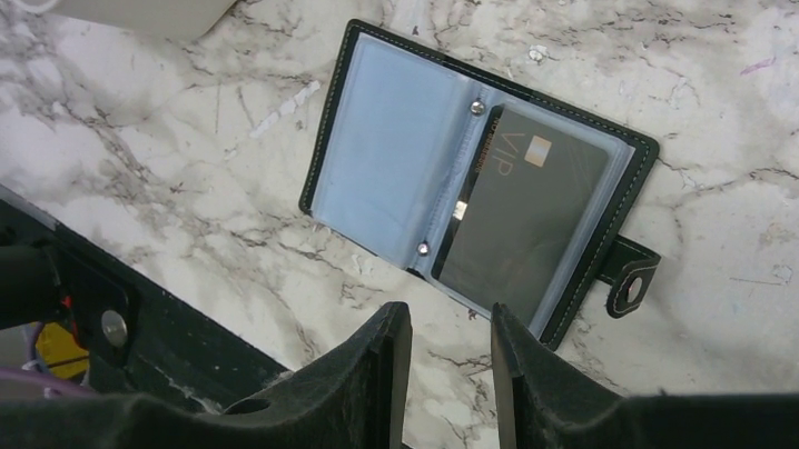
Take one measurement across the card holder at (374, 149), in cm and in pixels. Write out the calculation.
Actual span ≈ 9.9 cm
Opposite edges: (442, 290), (526, 87)
Span in pixels = √((526 − 442)² + (290 − 87)²) = 220 px
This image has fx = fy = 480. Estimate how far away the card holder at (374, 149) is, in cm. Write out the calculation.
Depth = focal length × actual span ÷ span in pixels = 480 × 9.9 ÷ 220 = 21.6 cm
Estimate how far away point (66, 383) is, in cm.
39.8
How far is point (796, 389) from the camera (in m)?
0.185
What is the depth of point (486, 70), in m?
0.215
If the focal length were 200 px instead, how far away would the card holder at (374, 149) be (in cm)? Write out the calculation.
Depth = focal length × actual span ÷ span in pixels = 200 × 9.9 ÷ 220 = 9.0 cm
